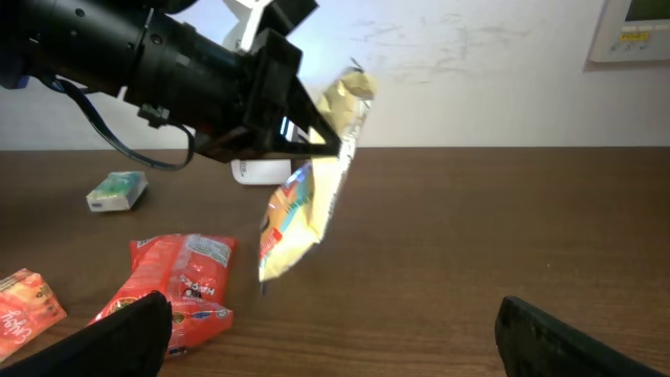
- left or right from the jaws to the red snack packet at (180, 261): left
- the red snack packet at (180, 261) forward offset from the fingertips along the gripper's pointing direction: 7.0 in
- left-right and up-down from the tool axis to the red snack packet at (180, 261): 5.5 in to the left / 4.6 in down
